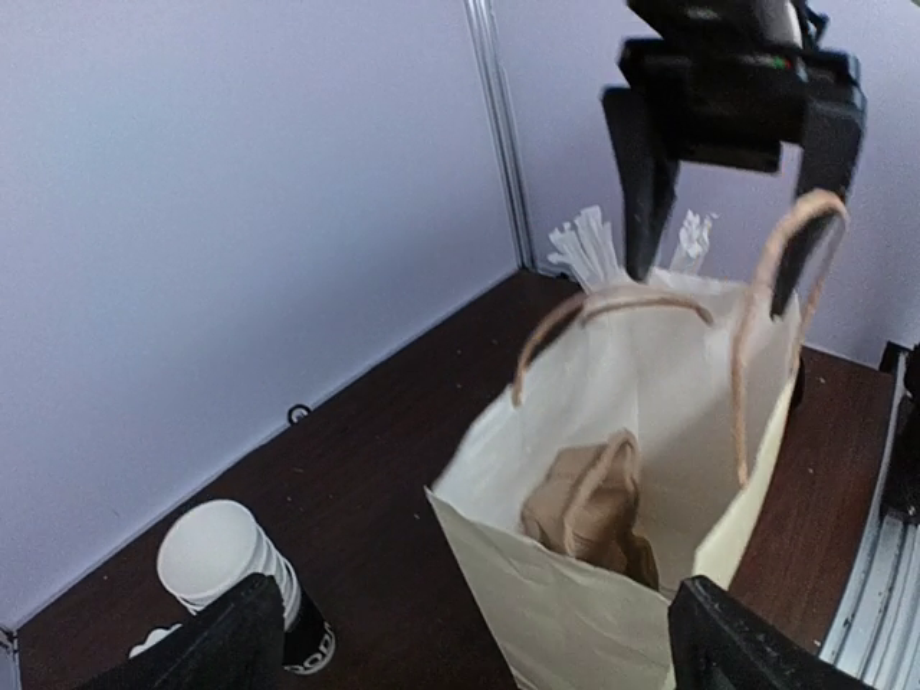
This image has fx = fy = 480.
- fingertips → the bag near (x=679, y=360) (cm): 24.3
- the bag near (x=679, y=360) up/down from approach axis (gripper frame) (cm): down by 3.3
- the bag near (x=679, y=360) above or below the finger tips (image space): above
